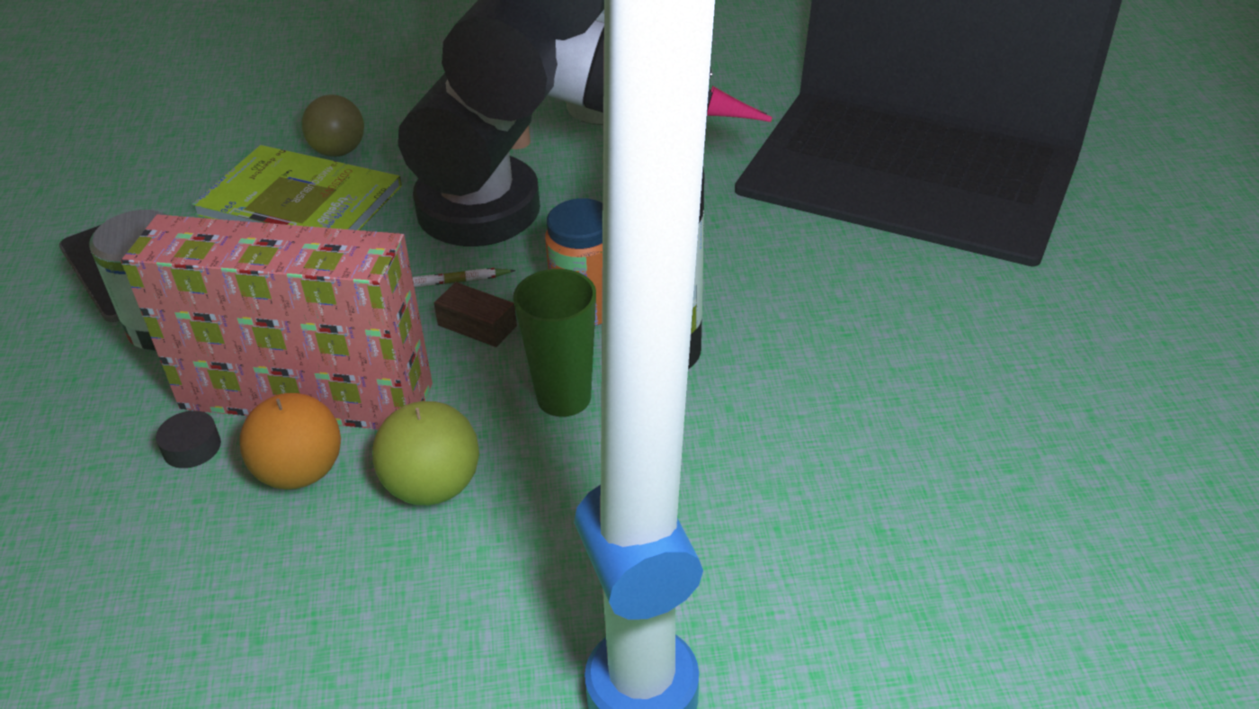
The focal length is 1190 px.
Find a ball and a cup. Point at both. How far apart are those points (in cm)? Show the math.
Ball: at (333, 125), depth ≈ 126.9 cm
Cup: at (558, 339), depth ≈ 93.5 cm
Offset across the image ≈ 35.0 cm
Depth offset = 126.9 - 93.5 = 33.4 cm
Distance = √(offset across the image² + depth offset²) = √(35.0² + 33.4²) = 48.4 cm
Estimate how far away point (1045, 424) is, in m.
0.983
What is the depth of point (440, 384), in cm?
103.8
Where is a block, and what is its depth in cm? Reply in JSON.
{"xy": [476, 314], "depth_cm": 106.1}
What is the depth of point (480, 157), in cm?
111.3
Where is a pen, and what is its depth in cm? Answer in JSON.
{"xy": [459, 276], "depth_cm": 113.7}
